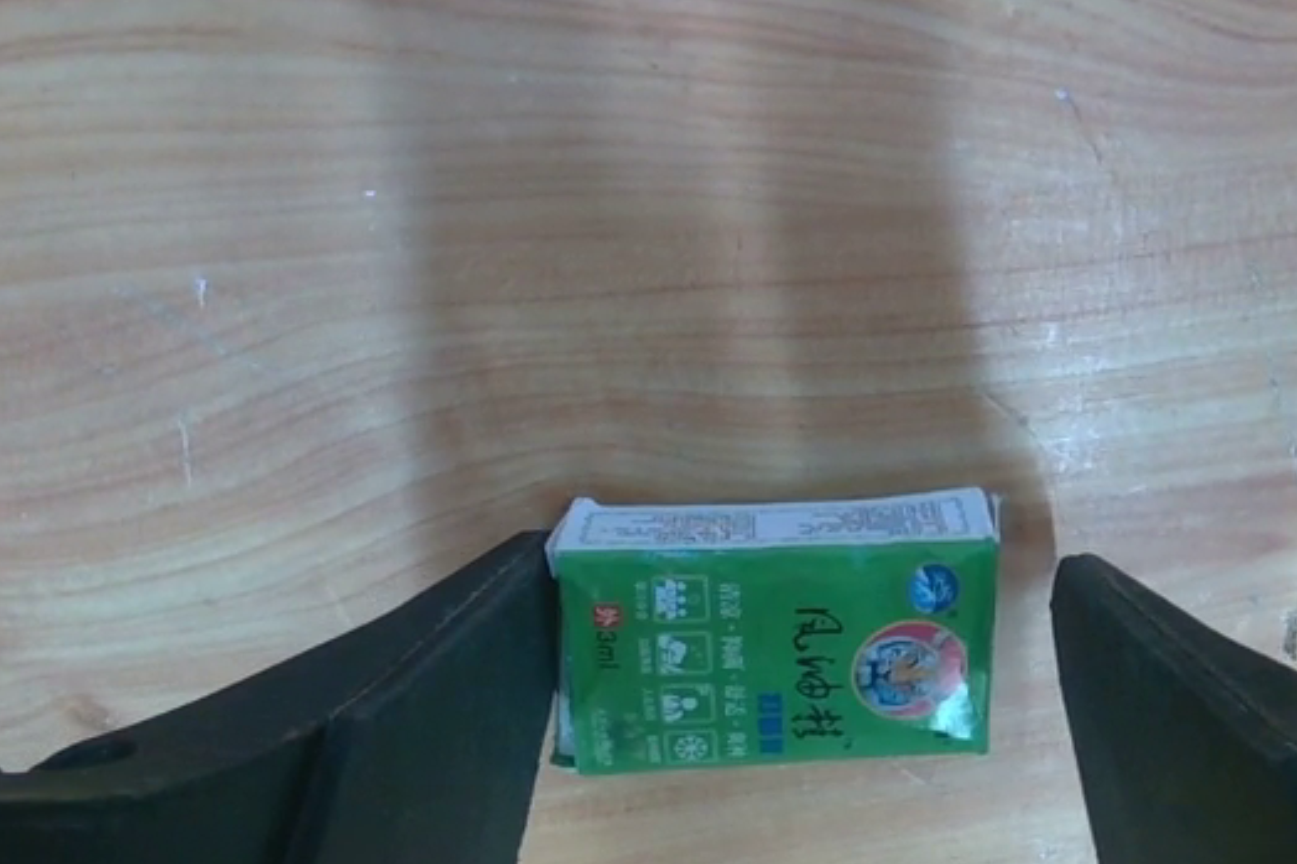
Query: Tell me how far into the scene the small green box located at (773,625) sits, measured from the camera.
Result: It's 0.137 meters away.
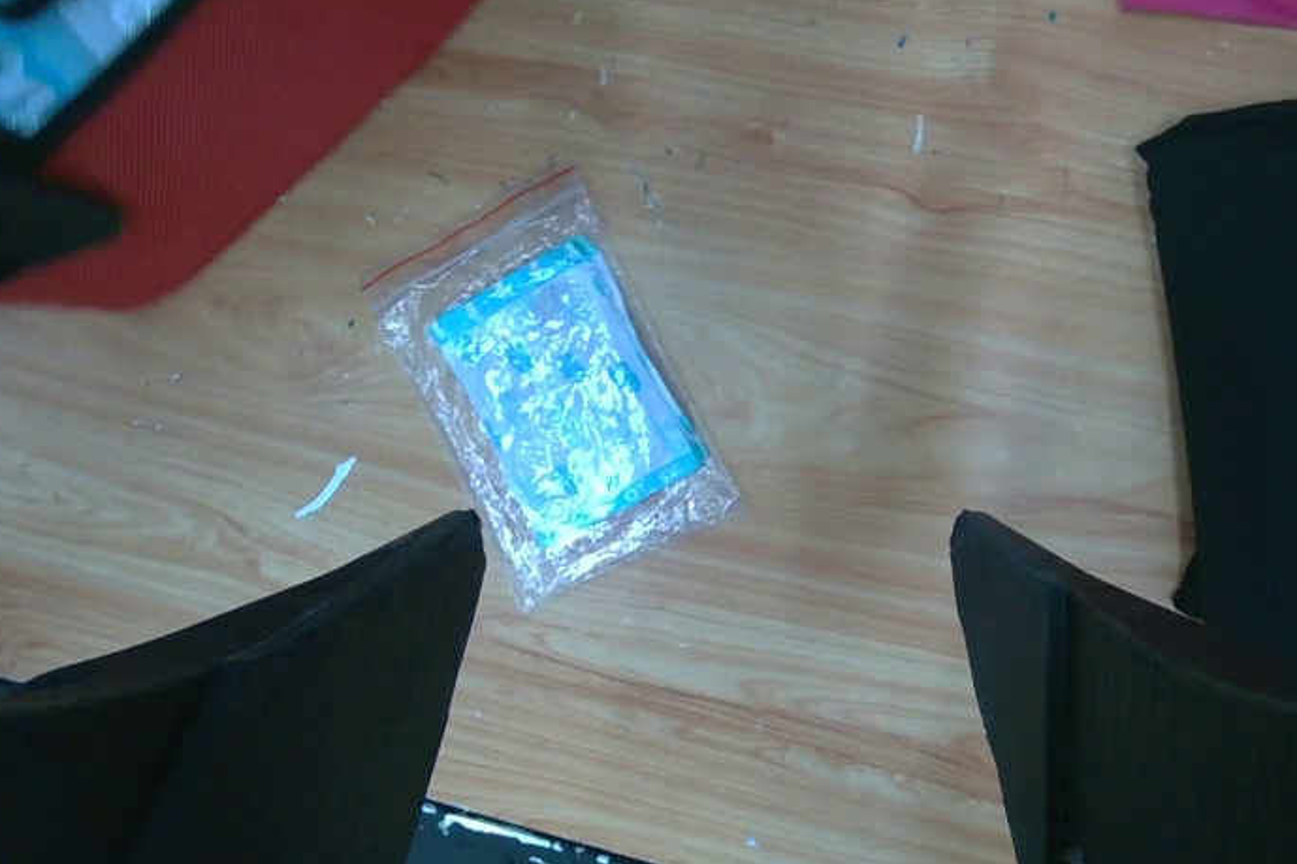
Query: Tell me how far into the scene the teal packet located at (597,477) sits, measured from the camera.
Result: It's 0.277 meters away.
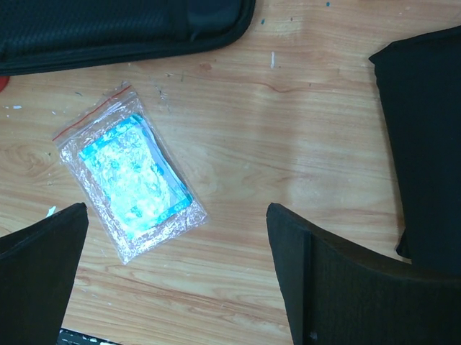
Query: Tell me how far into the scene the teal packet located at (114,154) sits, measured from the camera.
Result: It's 0.262 meters away.
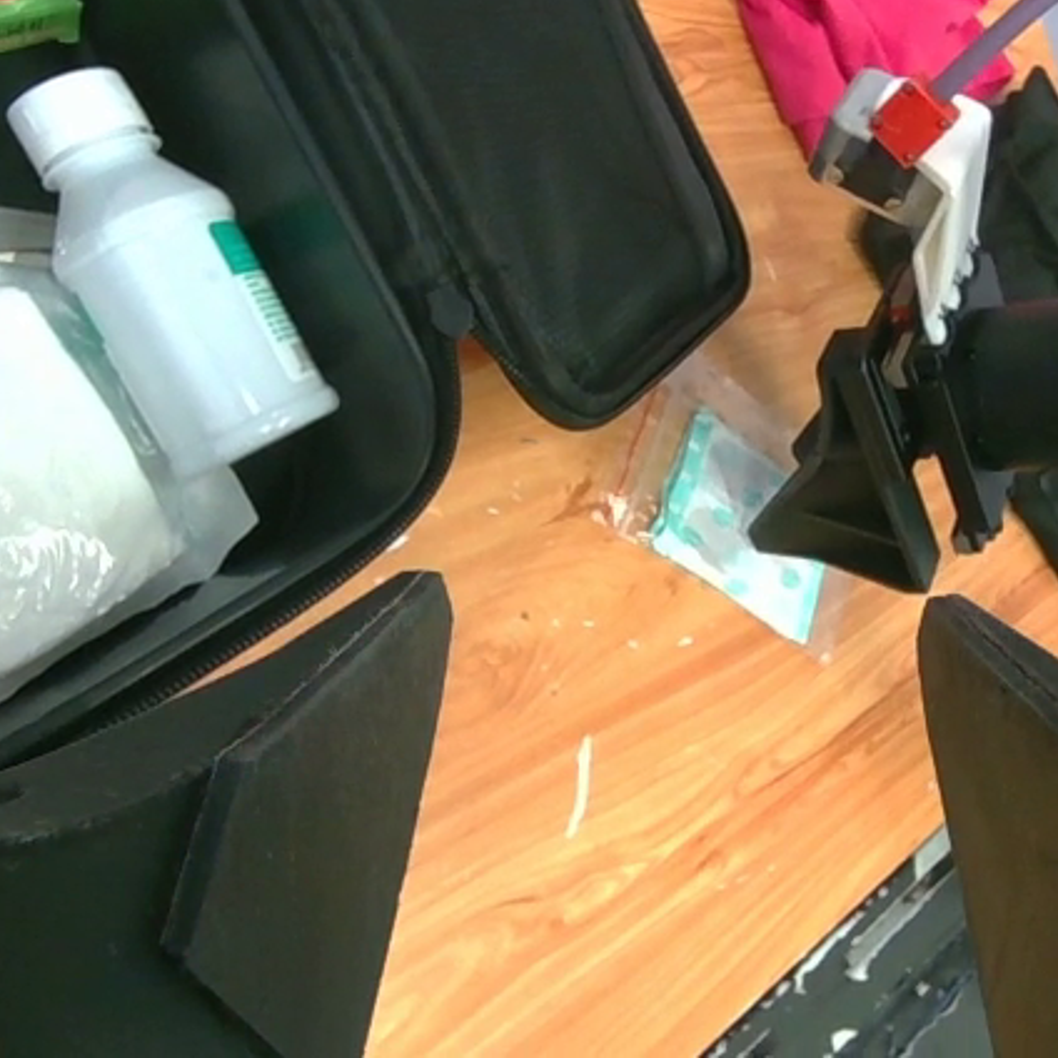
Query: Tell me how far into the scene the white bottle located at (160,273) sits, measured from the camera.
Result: It's 0.257 meters away.
